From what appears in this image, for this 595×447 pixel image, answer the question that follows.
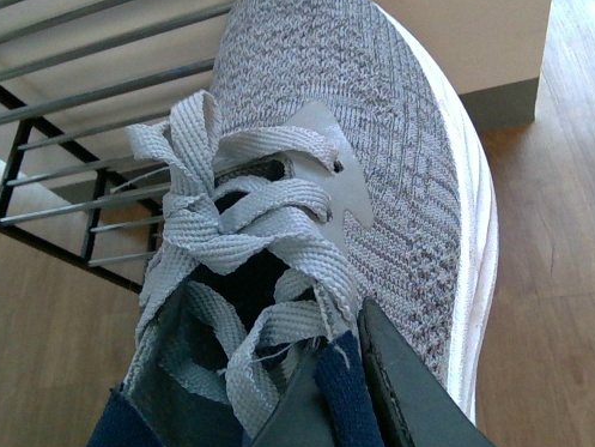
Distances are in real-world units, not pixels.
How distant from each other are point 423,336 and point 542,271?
63.2cm

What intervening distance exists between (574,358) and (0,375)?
96.6 cm

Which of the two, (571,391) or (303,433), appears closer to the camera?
(303,433)

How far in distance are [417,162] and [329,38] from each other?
56mm

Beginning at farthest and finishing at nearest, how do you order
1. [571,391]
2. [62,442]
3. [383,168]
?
[62,442] > [571,391] > [383,168]

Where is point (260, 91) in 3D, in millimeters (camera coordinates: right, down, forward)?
(-12, -43, 154)

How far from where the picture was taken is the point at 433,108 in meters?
0.14

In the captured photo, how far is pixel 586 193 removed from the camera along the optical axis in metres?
0.68

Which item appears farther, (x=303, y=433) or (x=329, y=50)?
(x=329, y=50)

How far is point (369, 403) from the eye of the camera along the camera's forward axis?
0.07m

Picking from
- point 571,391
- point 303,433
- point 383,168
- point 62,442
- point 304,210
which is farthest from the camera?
point 62,442

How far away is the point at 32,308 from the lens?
0.95 m

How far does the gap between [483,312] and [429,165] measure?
4.1 centimetres

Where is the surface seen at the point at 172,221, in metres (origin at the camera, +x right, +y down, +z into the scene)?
(-0.026, -0.001, 0.102)

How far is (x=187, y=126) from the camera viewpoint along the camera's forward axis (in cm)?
10.9

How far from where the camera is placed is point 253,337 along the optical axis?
3.84 inches

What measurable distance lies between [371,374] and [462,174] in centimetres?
7.0

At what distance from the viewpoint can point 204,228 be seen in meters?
0.10

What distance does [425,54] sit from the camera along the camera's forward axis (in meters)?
0.15

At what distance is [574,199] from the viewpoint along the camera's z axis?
68.2cm

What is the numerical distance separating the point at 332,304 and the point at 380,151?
0.06m

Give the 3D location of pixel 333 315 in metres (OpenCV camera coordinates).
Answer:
(0.006, 0.016, 0.085)

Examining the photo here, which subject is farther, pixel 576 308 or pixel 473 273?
pixel 576 308
